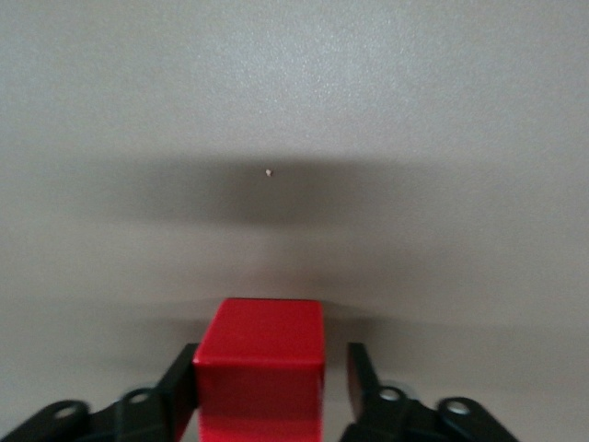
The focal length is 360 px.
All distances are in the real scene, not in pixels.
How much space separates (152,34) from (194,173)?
0.06 meters

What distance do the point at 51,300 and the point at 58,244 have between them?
0.03m

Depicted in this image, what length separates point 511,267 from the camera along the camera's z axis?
0.17m

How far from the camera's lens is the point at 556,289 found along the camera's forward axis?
17.2 cm

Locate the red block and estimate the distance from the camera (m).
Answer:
(262, 368), 0.135 m

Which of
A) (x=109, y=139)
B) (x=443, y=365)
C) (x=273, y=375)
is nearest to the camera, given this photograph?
(x=273, y=375)

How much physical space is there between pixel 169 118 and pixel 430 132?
0.11 meters

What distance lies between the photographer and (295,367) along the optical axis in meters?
0.13

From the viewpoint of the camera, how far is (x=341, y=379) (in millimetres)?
188

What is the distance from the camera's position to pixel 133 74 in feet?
0.49

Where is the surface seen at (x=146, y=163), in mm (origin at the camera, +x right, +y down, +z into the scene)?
(-68, -28, 160)

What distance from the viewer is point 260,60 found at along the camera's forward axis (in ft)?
0.48

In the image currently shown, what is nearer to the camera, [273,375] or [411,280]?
[273,375]

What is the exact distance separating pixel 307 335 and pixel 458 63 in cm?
13.0

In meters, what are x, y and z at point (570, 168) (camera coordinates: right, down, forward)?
(0.121, -0.025, 0.157)

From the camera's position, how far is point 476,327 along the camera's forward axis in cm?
17.8

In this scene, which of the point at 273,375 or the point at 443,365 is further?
the point at 443,365

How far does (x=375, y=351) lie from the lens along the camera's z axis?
183 mm
